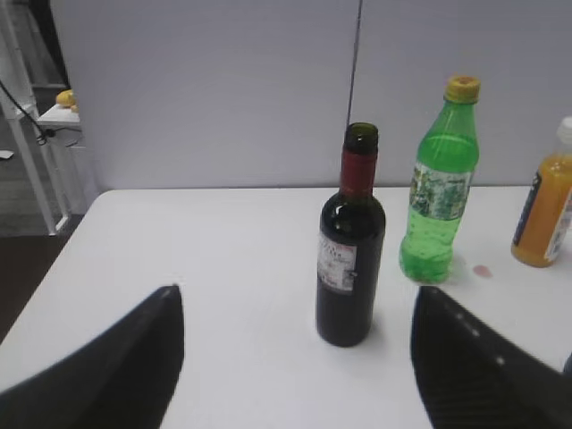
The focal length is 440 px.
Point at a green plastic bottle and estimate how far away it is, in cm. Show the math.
Position in the image: (438, 184)
Endpoints: (415, 281), (468, 76)
Size in the image = √((468 − 415)² + (281 − 76)²) = 212 px
Real size ≈ 24.0 cm
Depth = focal length × real size ÷ size in the image = 440 × 24.0 ÷ 212 = 49.8 cm
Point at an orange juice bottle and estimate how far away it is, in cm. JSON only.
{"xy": [545, 210], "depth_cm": 52.7}
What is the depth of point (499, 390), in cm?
7.5
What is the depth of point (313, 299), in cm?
49.8
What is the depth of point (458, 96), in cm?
42.7
